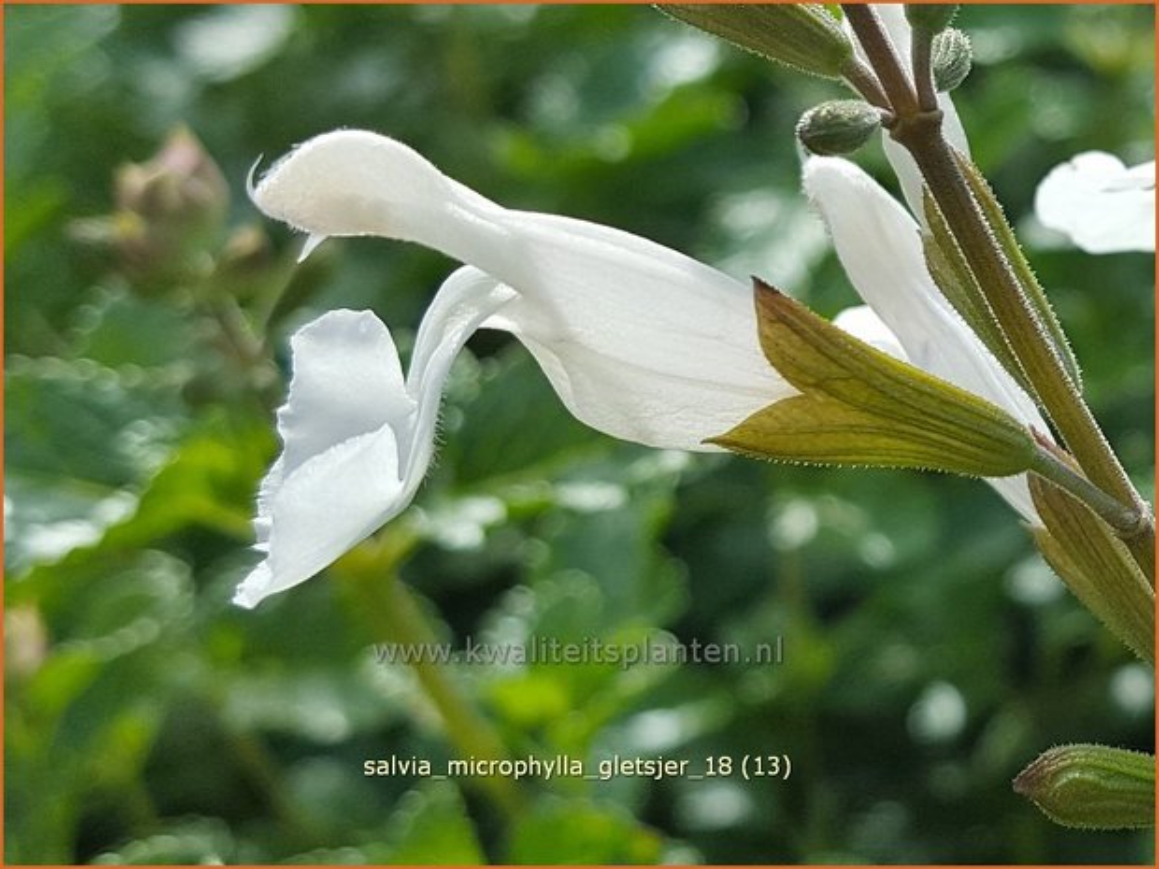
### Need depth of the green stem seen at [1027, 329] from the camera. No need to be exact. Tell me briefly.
I'd say 0.10m.

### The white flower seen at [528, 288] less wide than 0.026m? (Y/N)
Y.

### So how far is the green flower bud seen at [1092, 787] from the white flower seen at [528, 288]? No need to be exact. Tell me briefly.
Straight line: 0.03m.

